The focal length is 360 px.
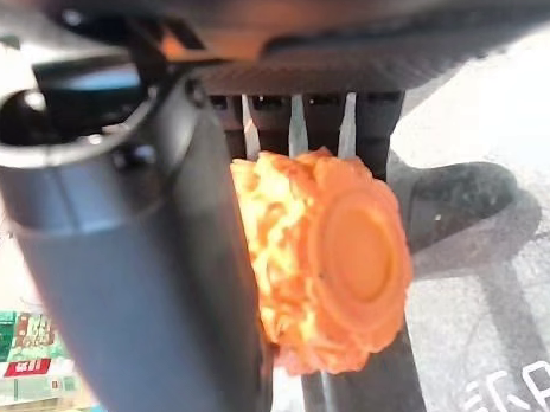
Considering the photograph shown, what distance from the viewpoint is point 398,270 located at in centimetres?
10.8

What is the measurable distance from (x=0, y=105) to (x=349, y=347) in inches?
3.50

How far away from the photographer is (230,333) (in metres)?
0.07

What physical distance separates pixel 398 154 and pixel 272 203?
138 millimetres

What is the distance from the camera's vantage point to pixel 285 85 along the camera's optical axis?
0.268 ft

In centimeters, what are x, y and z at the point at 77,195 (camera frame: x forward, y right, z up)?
(4.9, -2.7, 0.1)

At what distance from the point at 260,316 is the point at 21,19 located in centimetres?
7.1

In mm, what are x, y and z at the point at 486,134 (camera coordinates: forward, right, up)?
(170, 103, 35)

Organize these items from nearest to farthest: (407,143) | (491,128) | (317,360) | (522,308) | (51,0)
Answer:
1. (51,0)
2. (317,360)
3. (522,308)
4. (491,128)
5. (407,143)

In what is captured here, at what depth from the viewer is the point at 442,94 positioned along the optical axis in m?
0.19

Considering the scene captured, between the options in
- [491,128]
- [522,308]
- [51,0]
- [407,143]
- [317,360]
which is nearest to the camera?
[51,0]

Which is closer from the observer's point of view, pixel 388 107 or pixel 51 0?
pixel 51 0

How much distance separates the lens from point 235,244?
70mm

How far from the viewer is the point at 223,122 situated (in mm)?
116

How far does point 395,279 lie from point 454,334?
8.9 centimetres

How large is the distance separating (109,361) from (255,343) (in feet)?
0.10

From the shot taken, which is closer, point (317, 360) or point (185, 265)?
point (185, 265)

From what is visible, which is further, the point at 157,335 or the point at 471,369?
the point at 471,369

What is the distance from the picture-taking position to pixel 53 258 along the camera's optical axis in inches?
2.12

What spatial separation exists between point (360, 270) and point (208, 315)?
5.0cm

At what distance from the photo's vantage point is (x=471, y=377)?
161 mm

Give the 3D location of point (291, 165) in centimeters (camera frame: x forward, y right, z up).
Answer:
(10.4, 0.5, 1.2)

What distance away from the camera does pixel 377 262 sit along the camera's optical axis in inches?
4.09
